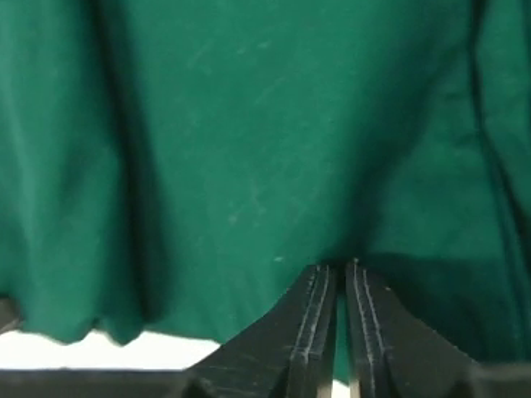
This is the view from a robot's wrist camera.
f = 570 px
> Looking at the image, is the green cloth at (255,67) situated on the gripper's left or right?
left
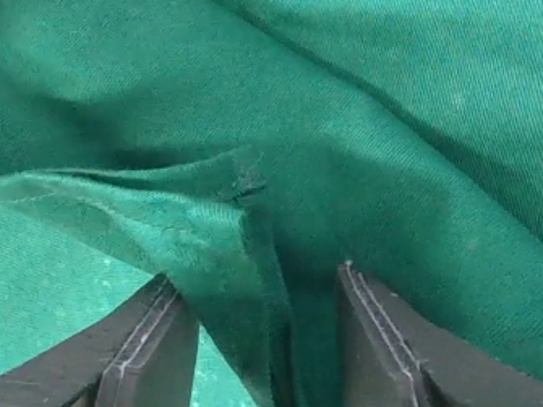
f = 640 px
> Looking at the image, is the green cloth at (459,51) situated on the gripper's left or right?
right
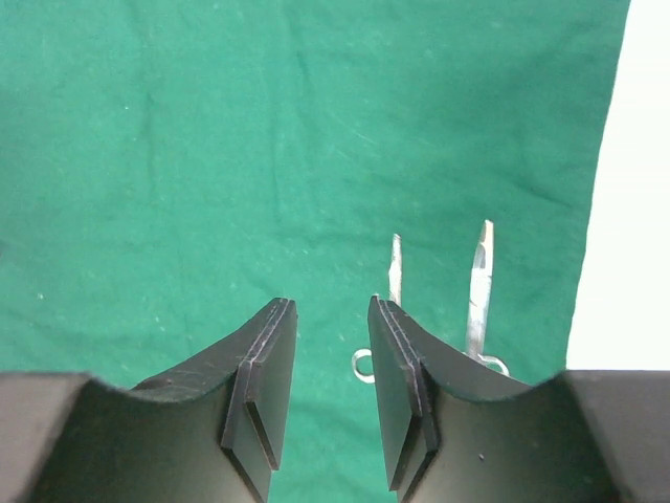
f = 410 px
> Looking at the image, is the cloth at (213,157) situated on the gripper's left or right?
left
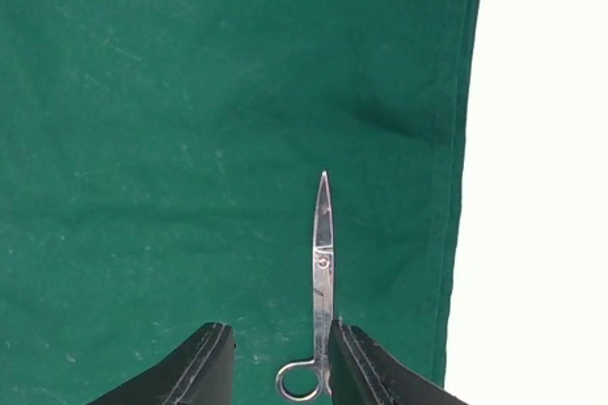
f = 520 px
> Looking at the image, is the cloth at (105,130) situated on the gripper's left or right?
left
